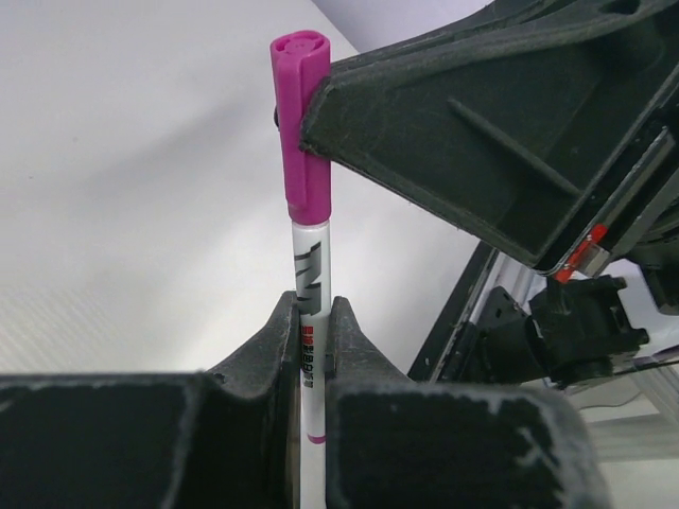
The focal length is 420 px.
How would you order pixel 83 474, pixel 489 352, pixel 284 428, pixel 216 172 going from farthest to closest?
1. pixel 489 352
2. pixel 216 172
3. pixel 284 428
4. pixel 83 474

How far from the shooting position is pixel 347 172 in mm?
473

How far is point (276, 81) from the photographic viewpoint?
3.28 inches

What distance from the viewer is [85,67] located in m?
0.35

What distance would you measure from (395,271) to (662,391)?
561 mm

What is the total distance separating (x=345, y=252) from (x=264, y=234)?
3.40 inches

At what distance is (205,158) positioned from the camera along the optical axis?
14.70 inches

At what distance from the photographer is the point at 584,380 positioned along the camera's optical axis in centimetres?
35.0

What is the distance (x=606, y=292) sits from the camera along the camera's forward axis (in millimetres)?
351

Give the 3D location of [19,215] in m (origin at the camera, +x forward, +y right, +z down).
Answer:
(0.272, -0.211, -0.027)

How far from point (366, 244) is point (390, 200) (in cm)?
8.3

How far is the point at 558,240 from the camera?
118 mm

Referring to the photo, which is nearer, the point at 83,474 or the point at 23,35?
the point at 83,474

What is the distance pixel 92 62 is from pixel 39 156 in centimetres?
11.2

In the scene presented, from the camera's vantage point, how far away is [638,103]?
107 millimetres

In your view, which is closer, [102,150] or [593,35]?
[593,35]

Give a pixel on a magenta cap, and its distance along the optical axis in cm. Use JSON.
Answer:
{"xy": [295, 161], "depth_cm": 9.3}

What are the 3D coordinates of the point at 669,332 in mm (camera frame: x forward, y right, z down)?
(319, 257, 58)

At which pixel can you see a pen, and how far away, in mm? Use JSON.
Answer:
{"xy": [310, 278], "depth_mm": 112}
